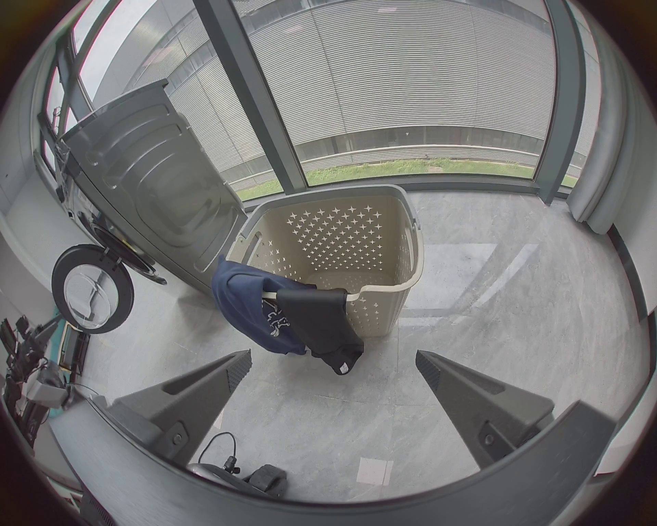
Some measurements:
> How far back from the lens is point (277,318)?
35 cm
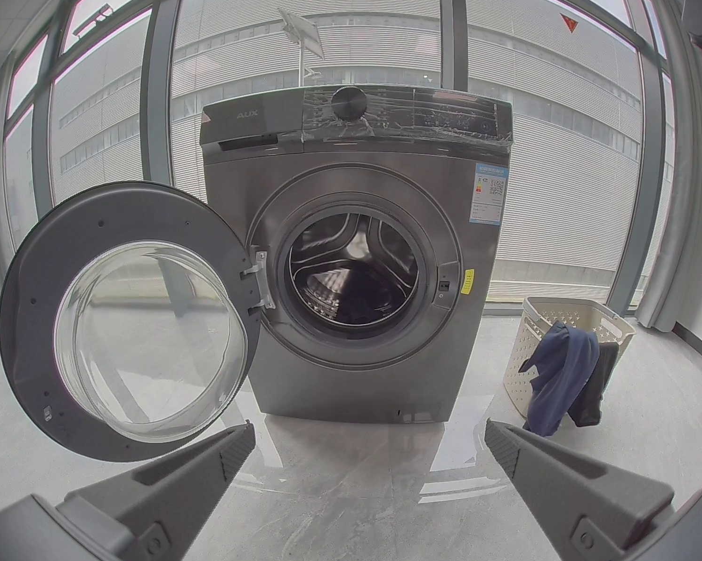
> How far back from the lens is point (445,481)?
48 cm
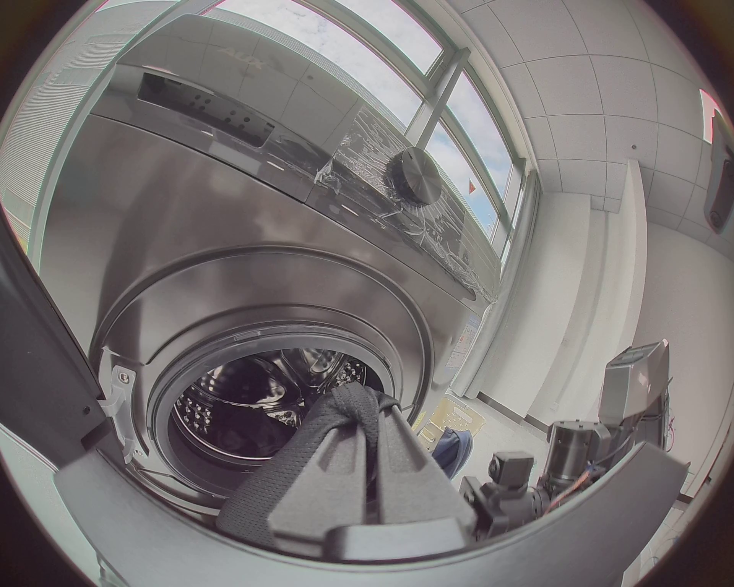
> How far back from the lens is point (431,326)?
27 cm
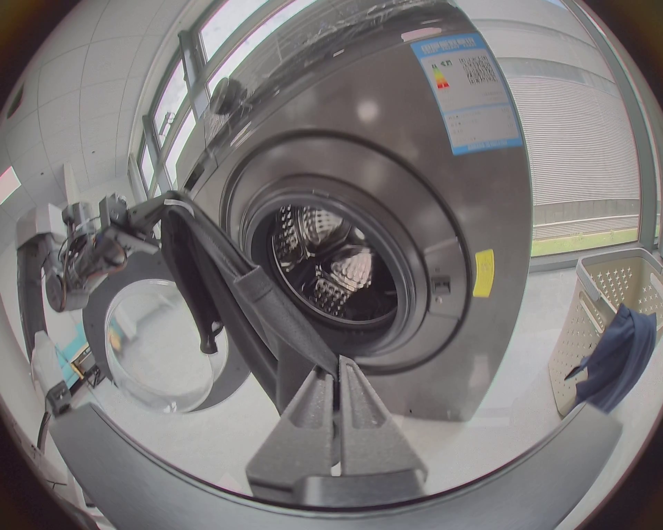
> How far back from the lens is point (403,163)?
15 cm
